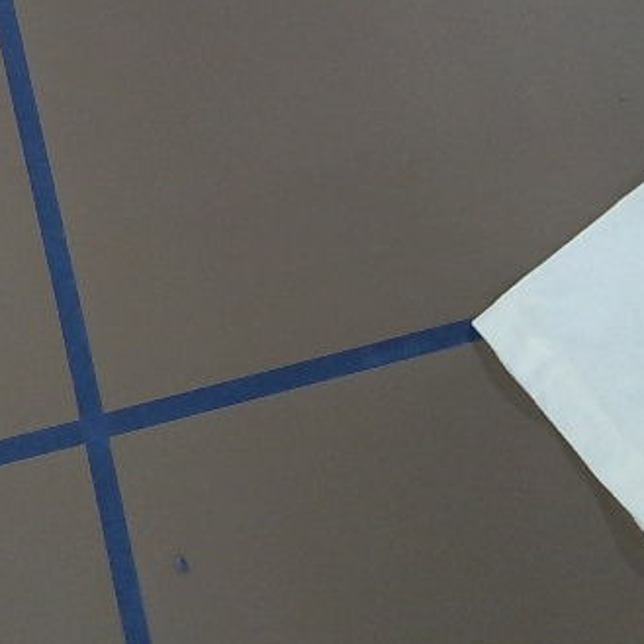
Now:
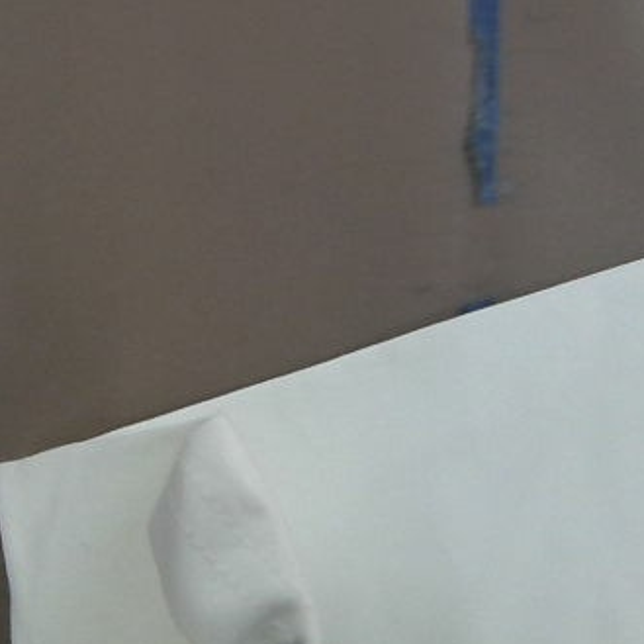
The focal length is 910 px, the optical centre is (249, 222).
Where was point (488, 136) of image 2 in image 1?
out of view
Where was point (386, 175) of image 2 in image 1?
out of view
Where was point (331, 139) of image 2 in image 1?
out of view
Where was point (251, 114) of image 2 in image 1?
out of view
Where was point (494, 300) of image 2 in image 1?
out of view
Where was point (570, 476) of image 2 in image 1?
out of view
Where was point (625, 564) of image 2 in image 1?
out of view
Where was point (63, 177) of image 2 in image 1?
out of view
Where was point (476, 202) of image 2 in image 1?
out of view
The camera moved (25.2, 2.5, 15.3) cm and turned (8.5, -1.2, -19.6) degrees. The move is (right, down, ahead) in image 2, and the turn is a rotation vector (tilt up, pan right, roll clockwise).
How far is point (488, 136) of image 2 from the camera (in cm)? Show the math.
Match in image 1: out of view, so can't triangulate
Estimated depth ≈ 27.7 cm
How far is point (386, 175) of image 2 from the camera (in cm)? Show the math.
Match in image 1: out of view, so can't triangulate
Estimated depth ≈ 27.1 cm
